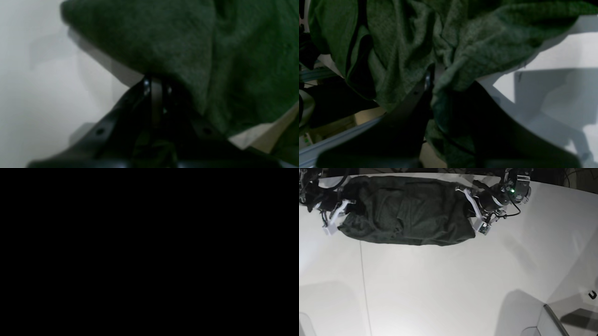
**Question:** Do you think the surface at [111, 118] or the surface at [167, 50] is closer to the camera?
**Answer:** the surface at [111, 118]

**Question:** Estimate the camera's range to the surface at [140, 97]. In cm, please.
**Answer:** 9.1 cm

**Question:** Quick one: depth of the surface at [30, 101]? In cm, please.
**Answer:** 11.3 cm

